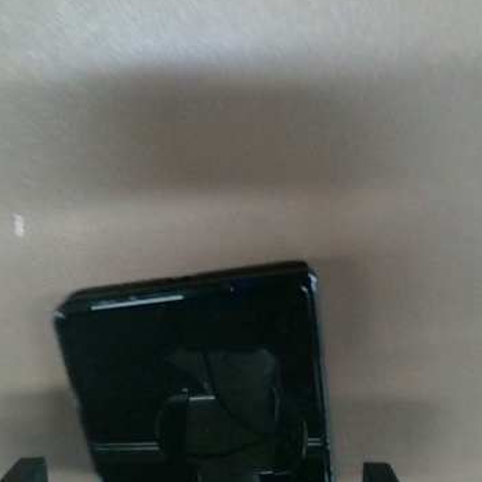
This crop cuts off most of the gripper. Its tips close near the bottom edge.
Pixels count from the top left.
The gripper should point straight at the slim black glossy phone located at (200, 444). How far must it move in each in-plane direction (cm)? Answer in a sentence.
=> To line the gripper up with the slim black glossy phone located at (200, 444), it should move 0.2 centimeters left and 1.3 centimeters up.
